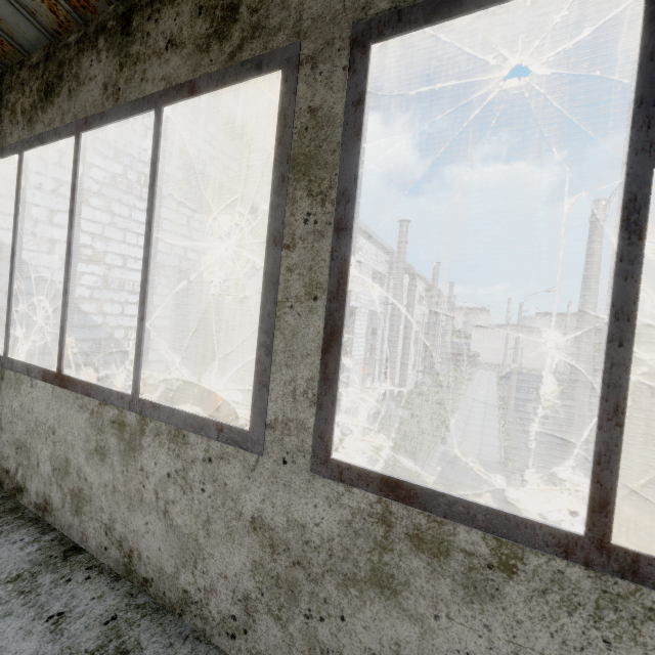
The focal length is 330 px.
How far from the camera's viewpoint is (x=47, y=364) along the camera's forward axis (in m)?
5.77

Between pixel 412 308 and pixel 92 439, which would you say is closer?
pixel 92 439

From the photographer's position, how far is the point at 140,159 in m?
6.88

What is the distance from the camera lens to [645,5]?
0.77 m

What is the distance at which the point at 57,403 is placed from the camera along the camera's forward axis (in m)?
1.90

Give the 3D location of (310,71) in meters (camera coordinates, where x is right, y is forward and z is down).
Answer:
(-0.06, 1.17, -0.92)

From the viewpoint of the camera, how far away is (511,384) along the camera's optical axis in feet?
86.9

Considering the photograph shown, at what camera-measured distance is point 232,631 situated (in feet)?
4.17

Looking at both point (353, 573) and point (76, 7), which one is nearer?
point (353, 573)

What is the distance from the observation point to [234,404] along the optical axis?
34.5 ft

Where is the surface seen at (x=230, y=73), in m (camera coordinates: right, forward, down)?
(-0.40, 1.35, -1.05)

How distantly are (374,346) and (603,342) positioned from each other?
22.7m

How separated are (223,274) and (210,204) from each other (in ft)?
30.1

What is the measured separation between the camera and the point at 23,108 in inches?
86.5

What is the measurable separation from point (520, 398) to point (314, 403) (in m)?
38.3

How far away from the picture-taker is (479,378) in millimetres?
46062

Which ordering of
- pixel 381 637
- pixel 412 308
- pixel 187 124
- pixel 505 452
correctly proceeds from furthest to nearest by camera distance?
pixel 412 308 > pixel 505 452 > pixel 187 124 > pixel 381 637

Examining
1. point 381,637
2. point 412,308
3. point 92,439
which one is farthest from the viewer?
point 412,308

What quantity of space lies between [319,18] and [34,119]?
2.12 m

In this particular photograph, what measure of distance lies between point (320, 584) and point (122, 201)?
25.3ft

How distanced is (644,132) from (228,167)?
32.1 ft

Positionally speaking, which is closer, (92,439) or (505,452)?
(92,439)

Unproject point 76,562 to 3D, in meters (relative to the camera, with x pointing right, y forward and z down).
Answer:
(-1.27, 1.65, 1.18)
